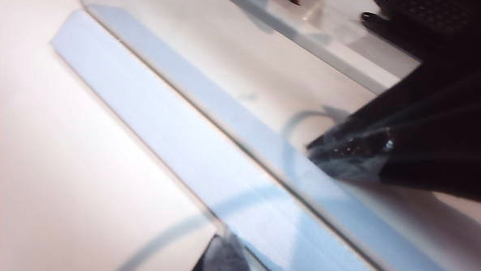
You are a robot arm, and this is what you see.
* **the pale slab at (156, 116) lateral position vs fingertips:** left: 2.4 cm
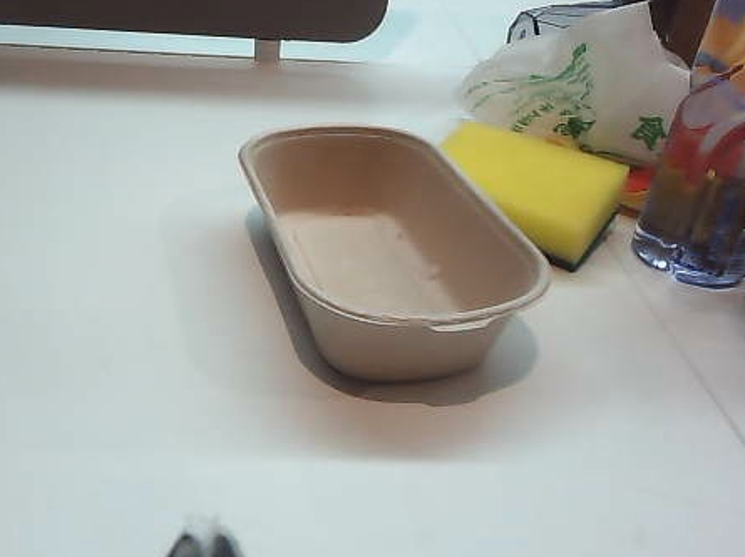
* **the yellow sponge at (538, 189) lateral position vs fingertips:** right: 14.6 cm
